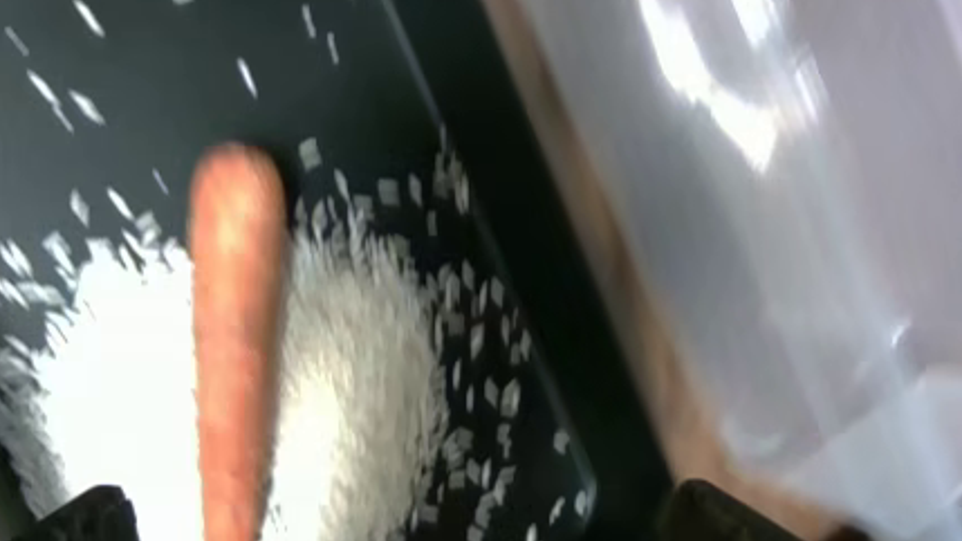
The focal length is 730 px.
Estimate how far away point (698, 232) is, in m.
0.247
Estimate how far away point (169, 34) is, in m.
0.223
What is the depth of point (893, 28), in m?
0.270
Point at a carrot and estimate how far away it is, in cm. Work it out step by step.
Pixel: (236, 207)
Edges: (198, 368), (274, 368)
Apparent size = 274 - 198 = 76 px
Real size ≈ 2.2 cm
Depth = focal length · real size / apparent size = 730 · 2.2 / 76 = 21.1 cm
